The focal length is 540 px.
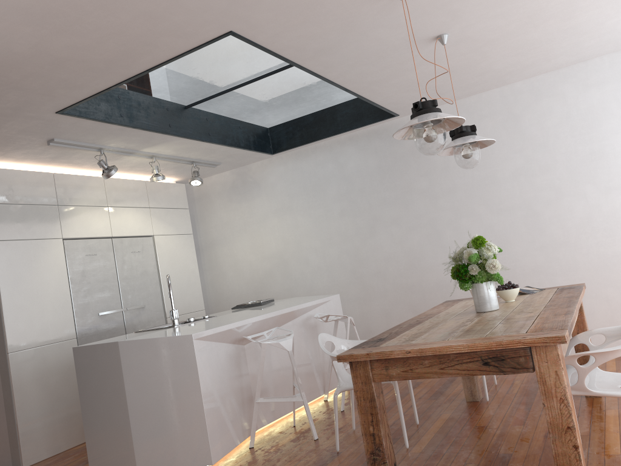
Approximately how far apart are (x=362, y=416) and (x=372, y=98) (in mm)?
2976

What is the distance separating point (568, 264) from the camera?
4.72 m

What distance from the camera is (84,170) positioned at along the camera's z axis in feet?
17.4

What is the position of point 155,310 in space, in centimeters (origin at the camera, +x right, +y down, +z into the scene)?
(-165, 82, 574)

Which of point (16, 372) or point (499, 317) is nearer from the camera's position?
point (499, 317)

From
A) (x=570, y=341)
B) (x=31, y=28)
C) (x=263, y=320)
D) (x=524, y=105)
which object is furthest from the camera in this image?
(x=524, y=105)

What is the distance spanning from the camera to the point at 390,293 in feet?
18.2

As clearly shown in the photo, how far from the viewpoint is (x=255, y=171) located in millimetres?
6316

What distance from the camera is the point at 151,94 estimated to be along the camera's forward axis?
4.48 m

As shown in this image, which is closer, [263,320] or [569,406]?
[569,406]

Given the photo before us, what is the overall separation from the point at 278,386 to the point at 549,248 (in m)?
2.67

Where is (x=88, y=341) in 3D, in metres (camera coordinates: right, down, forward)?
(-2.05, 1.00, 4.96)

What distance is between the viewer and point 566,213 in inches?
186

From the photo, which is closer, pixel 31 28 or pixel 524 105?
pixel 31 28

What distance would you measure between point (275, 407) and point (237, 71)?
8.74 ft

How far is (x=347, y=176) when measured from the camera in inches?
226

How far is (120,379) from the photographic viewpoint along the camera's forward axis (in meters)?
3.50

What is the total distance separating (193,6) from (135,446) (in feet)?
8.74

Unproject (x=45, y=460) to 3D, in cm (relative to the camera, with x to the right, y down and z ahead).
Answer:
(-215, 185, 436)

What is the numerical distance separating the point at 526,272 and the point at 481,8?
2556 millimetres

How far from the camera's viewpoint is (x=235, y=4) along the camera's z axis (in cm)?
269

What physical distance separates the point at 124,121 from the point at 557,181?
12.1 feet

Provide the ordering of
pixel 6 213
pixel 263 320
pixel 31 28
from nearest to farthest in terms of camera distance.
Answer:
pixel 31 28
pixel 263 320
pixel 6 213
